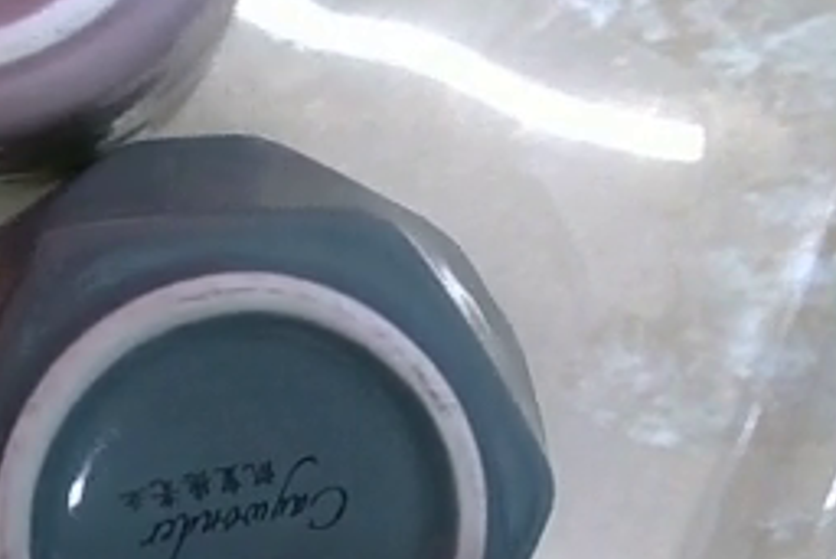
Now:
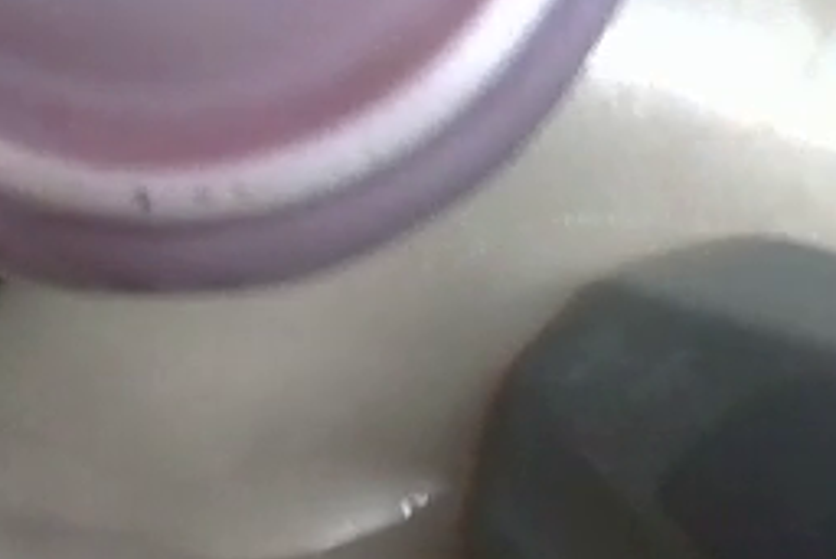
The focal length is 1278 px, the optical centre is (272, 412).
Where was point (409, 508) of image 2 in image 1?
hidden
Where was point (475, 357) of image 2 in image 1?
hidden
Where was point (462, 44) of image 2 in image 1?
out of view
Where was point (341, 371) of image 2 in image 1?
hidden
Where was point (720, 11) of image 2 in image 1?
out of view
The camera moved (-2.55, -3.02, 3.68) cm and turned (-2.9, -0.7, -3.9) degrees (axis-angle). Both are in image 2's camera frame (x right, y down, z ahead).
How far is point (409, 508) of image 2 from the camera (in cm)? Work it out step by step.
Same point in image 1: hidden, so can't triangulate
Depth ≈ 19.4 cm
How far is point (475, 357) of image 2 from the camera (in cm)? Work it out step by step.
Same point in image 1: hidden, so can't triangulate
Depth ≈ 19.1 cm
